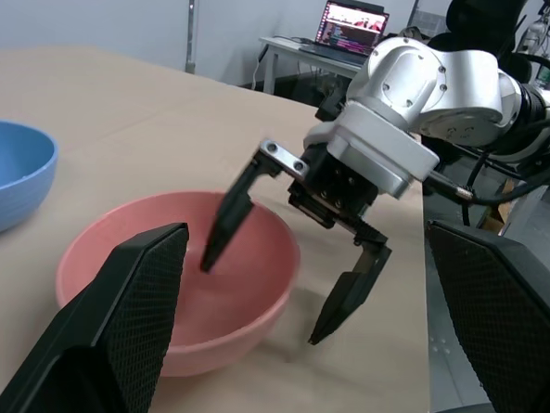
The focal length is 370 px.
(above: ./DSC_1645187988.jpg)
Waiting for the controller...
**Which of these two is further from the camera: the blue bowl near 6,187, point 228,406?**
The blue bowl near 6,187 is more distant.

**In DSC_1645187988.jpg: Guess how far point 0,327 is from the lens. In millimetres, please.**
212 millimeters or so.

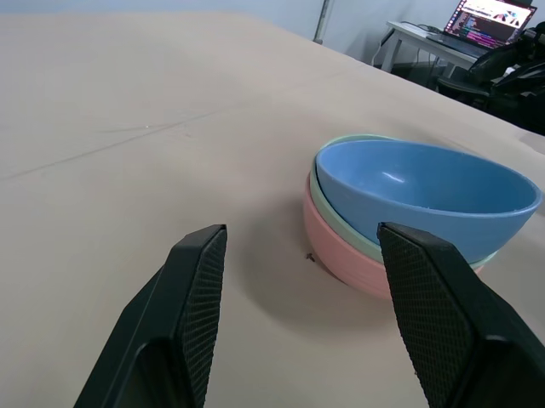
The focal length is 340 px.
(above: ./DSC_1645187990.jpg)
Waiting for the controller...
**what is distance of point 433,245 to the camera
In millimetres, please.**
Looks like 78 millimeters.

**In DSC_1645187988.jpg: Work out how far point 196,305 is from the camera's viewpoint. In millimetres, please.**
242 millimeters from the camera.

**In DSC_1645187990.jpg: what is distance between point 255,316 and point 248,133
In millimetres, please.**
Close to 240 millimeters.

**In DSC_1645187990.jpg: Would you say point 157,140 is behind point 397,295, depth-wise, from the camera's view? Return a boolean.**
True

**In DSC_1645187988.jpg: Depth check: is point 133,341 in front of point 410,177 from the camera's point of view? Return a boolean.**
True

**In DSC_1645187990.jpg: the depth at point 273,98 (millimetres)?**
I'd say 494 millimeters.

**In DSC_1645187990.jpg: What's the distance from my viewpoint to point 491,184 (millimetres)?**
The depth is 249 millimeters.

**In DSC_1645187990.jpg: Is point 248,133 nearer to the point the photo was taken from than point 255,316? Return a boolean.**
False

